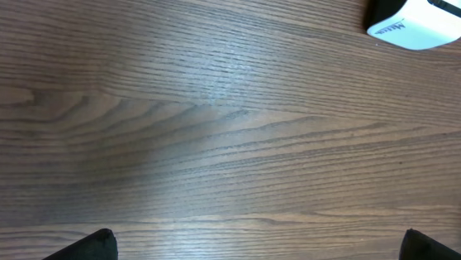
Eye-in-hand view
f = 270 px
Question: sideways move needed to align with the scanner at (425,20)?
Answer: 164 millimetres to the right

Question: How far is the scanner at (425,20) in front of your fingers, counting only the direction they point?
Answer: roughly 211 millimetres

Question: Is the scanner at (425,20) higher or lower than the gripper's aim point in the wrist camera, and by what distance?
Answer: 71 millimetres up

